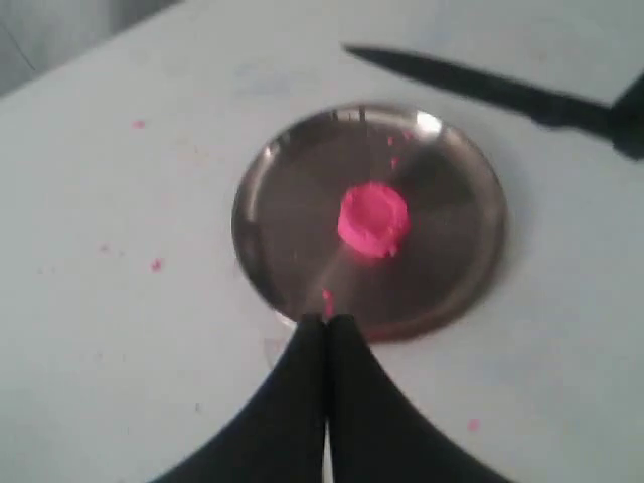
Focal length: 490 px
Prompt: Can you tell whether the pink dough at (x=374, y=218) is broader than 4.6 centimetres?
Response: Yep

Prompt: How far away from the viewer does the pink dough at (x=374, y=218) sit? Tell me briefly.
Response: The estimated depth of the pink dough at (x=374, y=218) from the camera is 0.464 metres.

